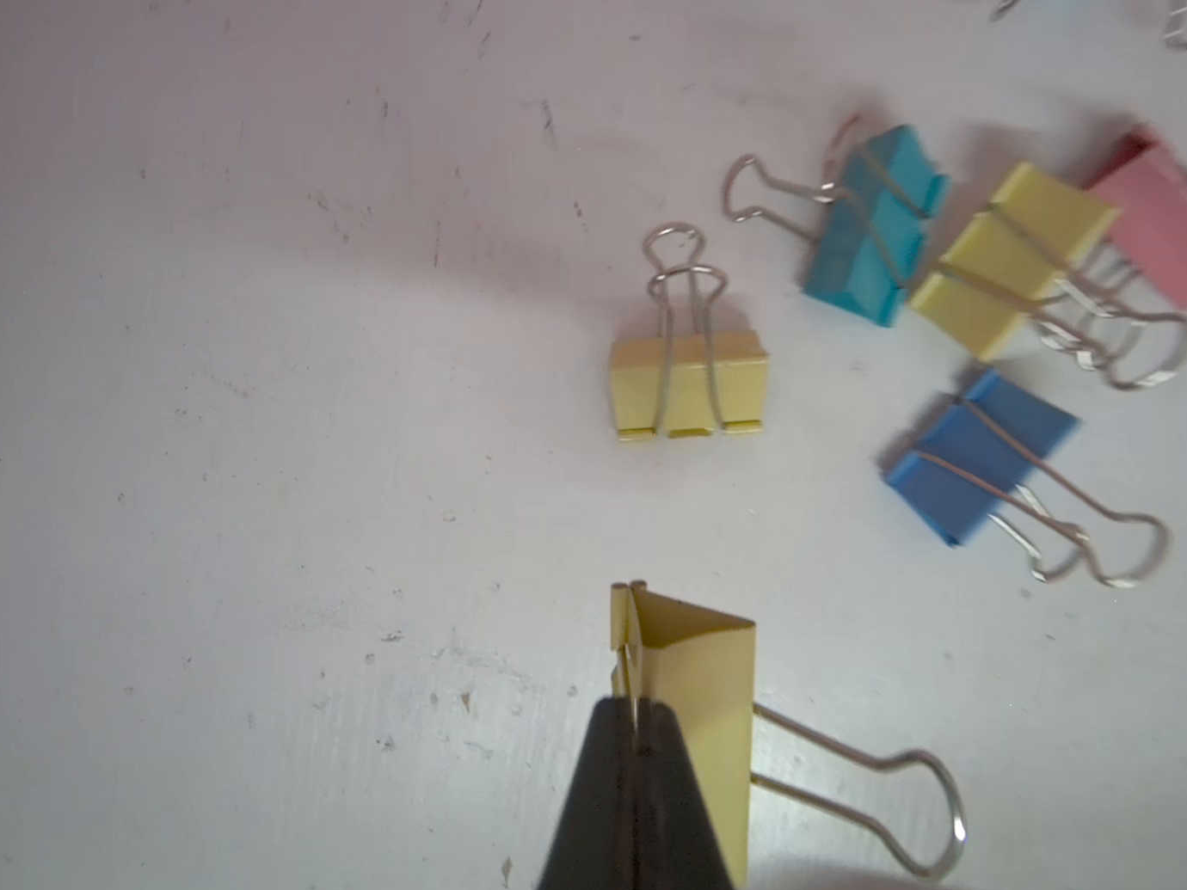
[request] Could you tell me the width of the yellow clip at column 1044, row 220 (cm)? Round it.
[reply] 3 cm
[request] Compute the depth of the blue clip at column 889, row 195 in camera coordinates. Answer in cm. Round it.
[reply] 18 cm
